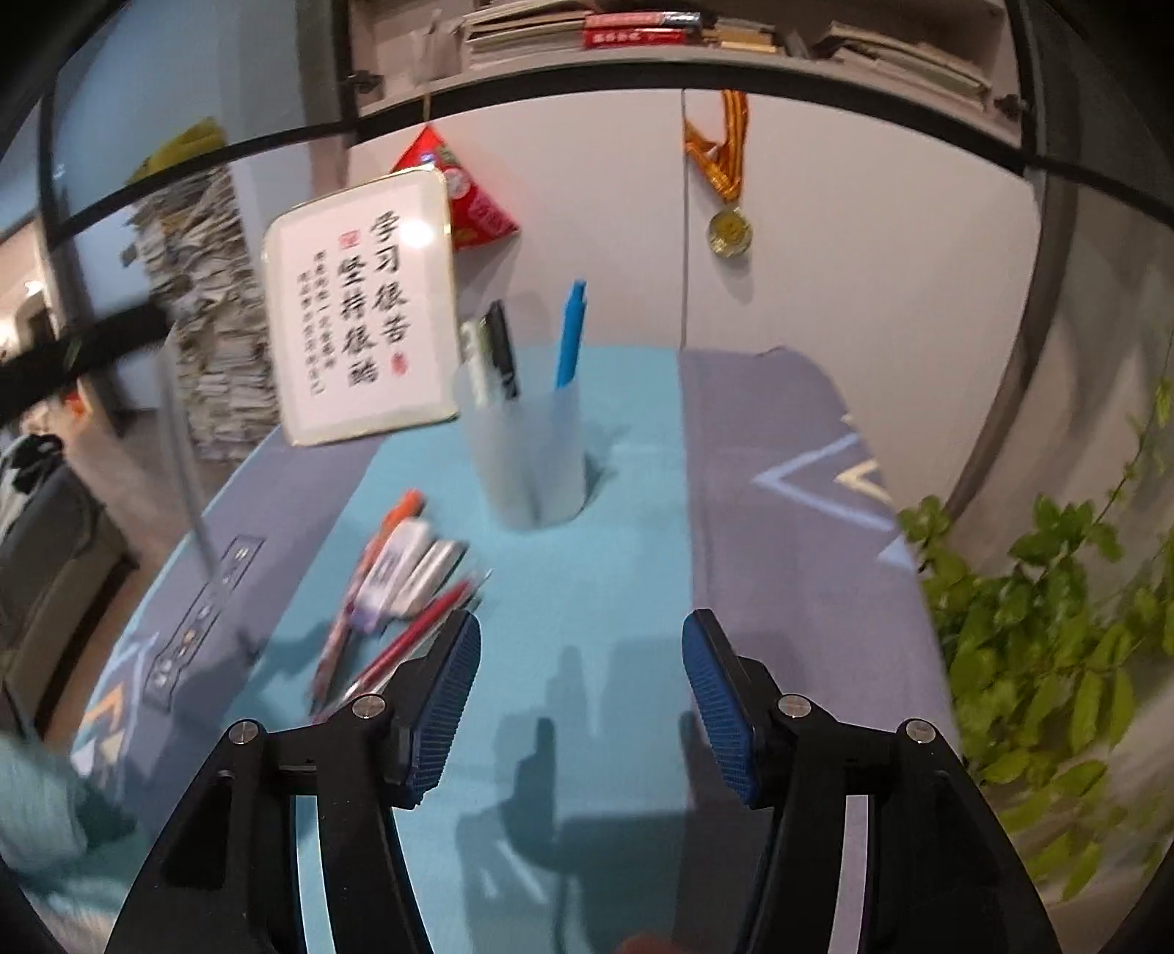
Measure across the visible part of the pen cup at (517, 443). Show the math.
Actual size ~ 6.4 cm
Edges: (471, 452), (581, 432)
Size in pixels = sqrt((581 - 471)**2 + (452 - 432)**2) = 112 px
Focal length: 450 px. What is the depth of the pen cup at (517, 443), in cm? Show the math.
Distance = focal length * actual size / size in pixels = 450 * 6.4 / 112 = 25.7 cm
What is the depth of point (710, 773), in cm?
16.8
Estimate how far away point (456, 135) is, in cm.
45.6
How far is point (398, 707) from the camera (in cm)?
7.6
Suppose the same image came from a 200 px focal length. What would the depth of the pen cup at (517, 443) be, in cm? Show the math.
Distance = focal length * actual size / size in pixels = 200 * 6.4 / 112 = 11.4 cm
